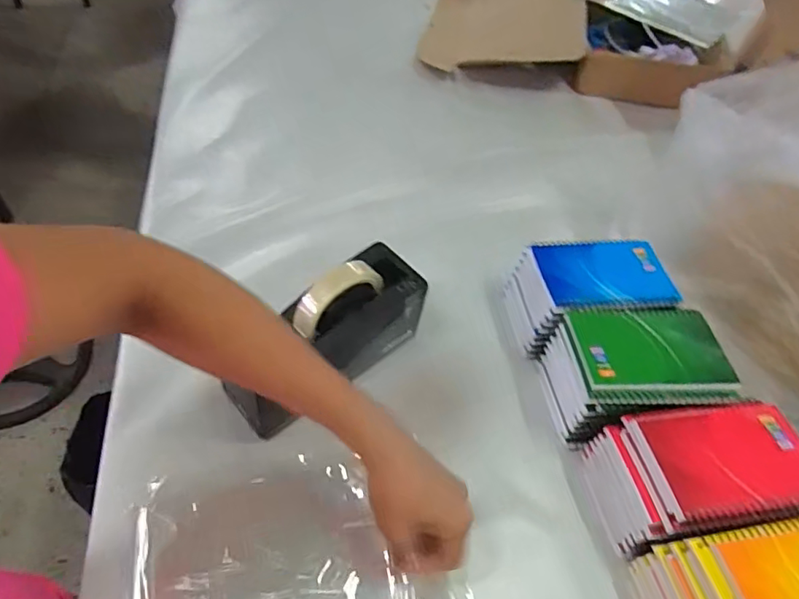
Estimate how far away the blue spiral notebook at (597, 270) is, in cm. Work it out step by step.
Endpoints: (530, 248), (681, 299)
Actual size: about 15.6 cm
Size in the image = sqrt((681 - 530)^2 + (299 - 248)^2) = 159 px
Focal length: about 540 px
Distance from the camera = focal length * actual size / size in the image = 540 * 15.6 / 159 = 53.0 cm
